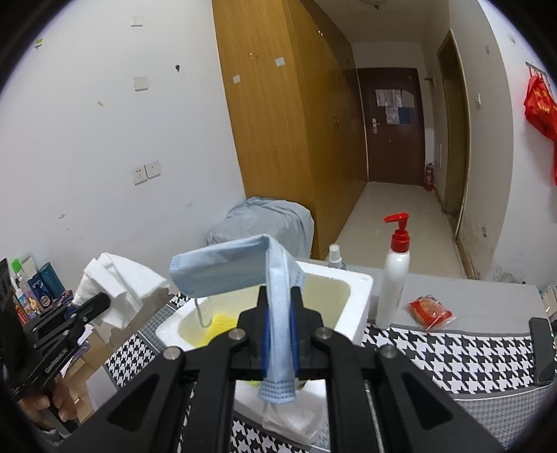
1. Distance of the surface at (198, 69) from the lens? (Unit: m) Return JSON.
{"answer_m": 1.04}
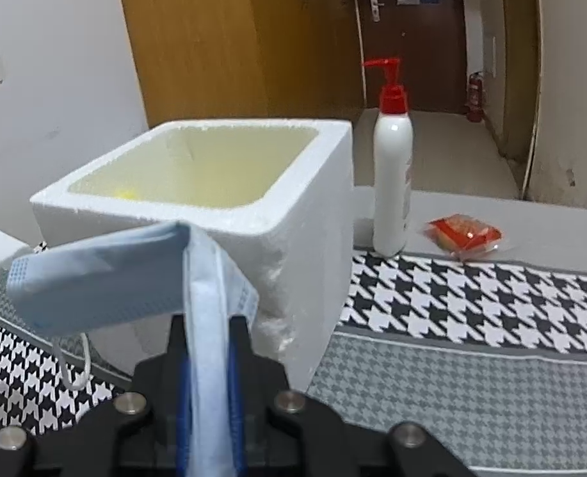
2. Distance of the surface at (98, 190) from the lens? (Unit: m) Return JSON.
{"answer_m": 0.26}
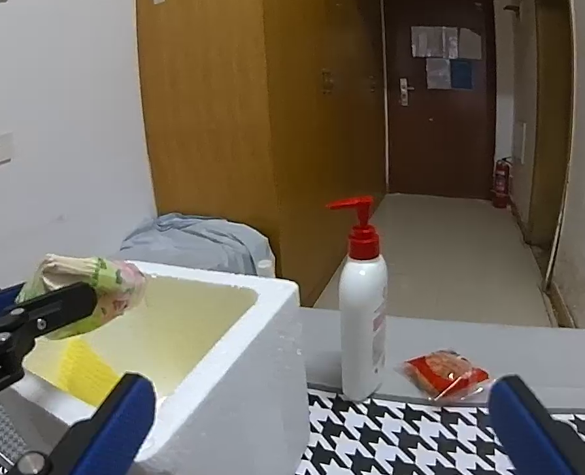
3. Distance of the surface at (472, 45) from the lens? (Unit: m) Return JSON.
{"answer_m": 3.09}
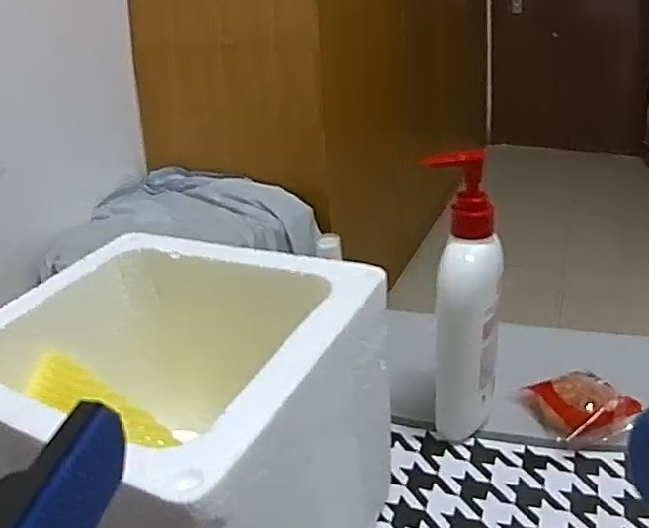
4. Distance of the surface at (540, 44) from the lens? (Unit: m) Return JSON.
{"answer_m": 3.43}
